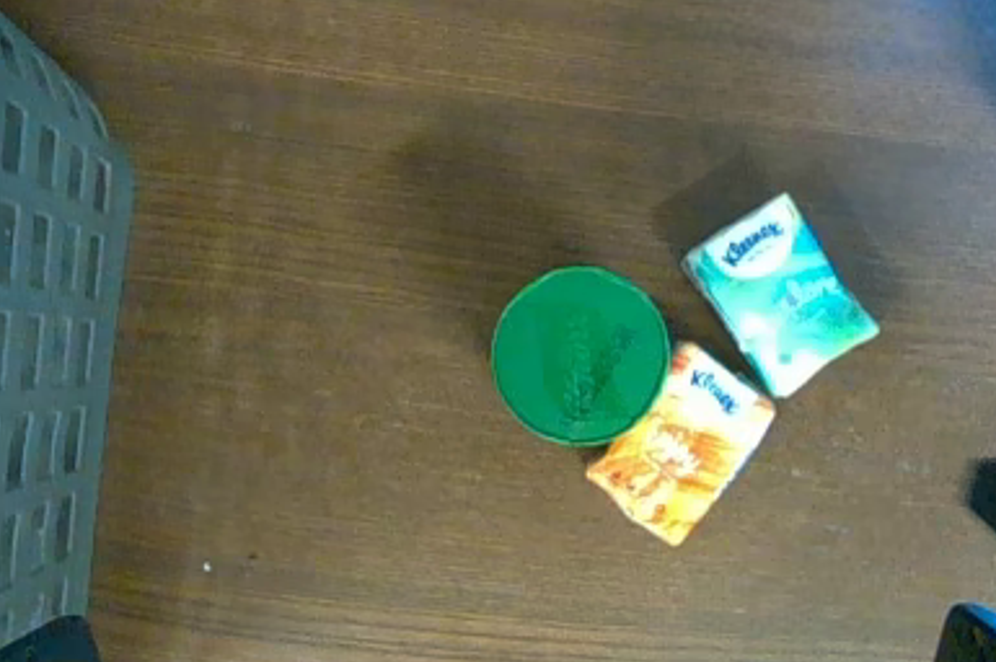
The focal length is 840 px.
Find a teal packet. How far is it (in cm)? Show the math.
Pixel: (761, 270)
Endpoints: (732, 226), (825, 362)
Size in the image = √((825 - 732)² + (362 - 226)²) = 165 px
Actual size ≈ 7.1 cm
Distance = focal length × actual size / size in the image = 840 × 7.1 / 165 = 36.1 cm
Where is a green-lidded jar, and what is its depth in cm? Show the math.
Pixel: (583, 347)
Endpoints: (518, 416), (641, 293)
Size in the image = √((641 - 518)² + (416 - 293)²) = 174 px
Actual size ≈ 6.4 cm
Distance = focal length × actual size / size in the image = 840 × 6.4 / 174 = 30.9 cm
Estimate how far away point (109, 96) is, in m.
0.404
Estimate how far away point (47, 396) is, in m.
0.337
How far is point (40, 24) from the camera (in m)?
0.406
